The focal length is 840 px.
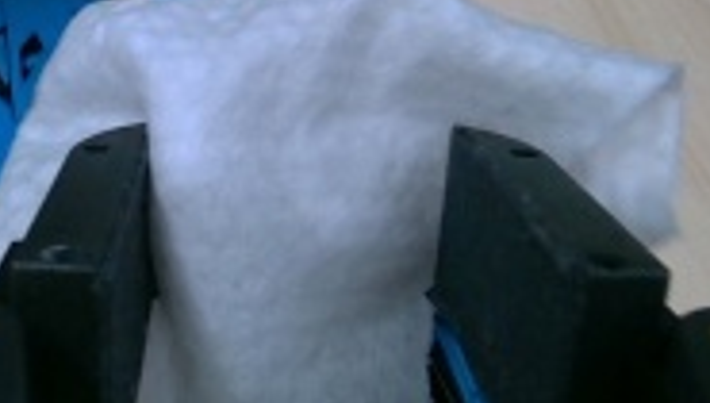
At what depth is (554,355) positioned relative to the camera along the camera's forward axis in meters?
0.075

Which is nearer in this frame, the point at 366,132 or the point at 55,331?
the point at 55,331

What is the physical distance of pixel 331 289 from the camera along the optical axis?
0.315 ft

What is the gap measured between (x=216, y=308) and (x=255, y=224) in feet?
0.033

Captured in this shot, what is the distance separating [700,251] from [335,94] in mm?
110

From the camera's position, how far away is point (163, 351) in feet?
0.313

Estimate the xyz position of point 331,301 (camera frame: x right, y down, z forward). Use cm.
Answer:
(-0.3, 1.1, 9.6)

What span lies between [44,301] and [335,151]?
3.9 cm

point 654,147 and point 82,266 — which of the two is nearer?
point 82,266

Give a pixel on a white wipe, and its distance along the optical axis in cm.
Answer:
[308,170], 9.3 cm

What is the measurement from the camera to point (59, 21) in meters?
0.152

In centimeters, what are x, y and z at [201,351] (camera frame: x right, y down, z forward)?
(-1.7, 1.6, 9.2)

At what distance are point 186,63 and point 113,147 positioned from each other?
0.012 meters

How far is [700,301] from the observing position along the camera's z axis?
0.567 ft

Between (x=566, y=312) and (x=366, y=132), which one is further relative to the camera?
(x=366, y=132)

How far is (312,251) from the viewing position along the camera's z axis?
0.094 meters

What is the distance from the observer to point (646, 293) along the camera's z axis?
7.2 cm

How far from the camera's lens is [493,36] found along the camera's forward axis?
0.320 ft
